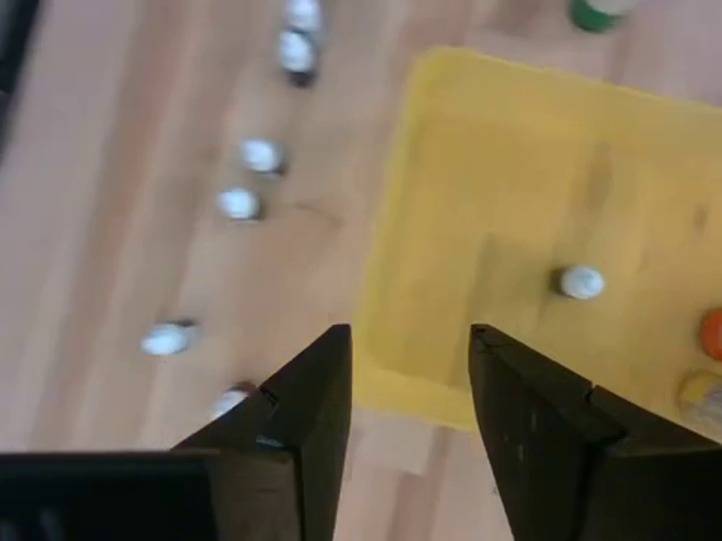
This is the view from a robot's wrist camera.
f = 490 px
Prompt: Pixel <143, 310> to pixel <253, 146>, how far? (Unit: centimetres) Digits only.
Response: 13.0

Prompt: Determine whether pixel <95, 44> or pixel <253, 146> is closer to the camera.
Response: pixel <253, 146>

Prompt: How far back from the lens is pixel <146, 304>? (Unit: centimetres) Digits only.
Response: 31.5

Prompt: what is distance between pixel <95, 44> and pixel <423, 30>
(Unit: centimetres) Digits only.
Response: 21.5

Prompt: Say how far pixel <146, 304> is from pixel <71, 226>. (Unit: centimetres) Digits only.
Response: 7.1

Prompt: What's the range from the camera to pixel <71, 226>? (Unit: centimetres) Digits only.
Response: 31.8

